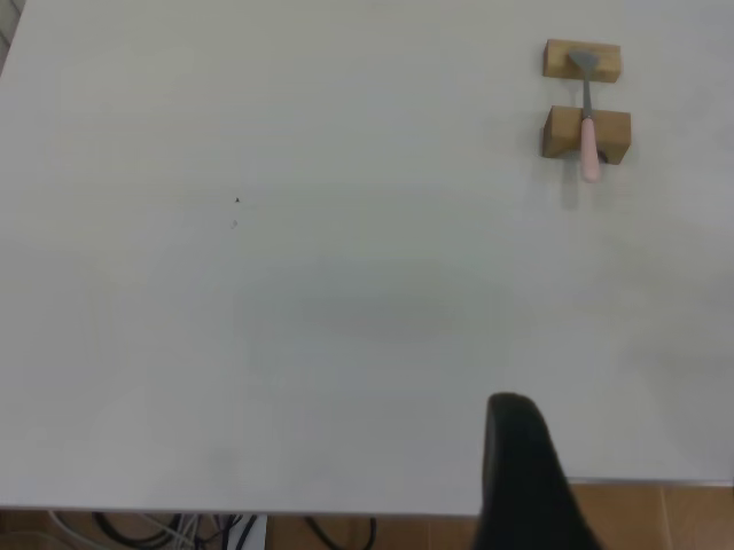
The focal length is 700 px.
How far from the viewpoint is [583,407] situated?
479mm

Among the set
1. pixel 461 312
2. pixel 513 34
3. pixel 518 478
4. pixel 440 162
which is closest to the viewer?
pixel 518 478

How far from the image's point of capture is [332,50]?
0.62 metres

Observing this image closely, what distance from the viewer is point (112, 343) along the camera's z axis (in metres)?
0.50

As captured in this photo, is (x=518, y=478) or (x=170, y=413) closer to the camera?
(x=518, y=478)

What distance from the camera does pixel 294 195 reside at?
555 millimetres

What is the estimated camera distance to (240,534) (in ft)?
4.57

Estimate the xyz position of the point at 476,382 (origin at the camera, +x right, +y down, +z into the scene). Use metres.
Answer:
(0.071, 0.069, 0.487)

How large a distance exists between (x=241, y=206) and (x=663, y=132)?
1.136 ft

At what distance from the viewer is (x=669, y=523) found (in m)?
1.37

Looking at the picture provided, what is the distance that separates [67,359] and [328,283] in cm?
19.0

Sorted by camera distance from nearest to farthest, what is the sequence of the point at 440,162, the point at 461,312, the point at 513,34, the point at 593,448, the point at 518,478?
the point at 518,478, the point at 593,448, the point at 461,312, the point at 440,162, the point at 513,34

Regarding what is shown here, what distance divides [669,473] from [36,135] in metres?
0.54

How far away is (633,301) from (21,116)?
1.675 ft

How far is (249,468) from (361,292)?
14.6cm

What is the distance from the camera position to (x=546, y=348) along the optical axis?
0.50 m

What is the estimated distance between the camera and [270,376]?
19.30 inches

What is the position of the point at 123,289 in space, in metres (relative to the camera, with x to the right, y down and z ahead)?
(-0.185, 0.004, 0.520)

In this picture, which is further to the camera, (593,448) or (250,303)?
(250,303)

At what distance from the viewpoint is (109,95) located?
0.60 meters

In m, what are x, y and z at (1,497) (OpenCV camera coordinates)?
(-0.241, 0.139, 0.458)

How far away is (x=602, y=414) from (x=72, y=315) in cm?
37.9
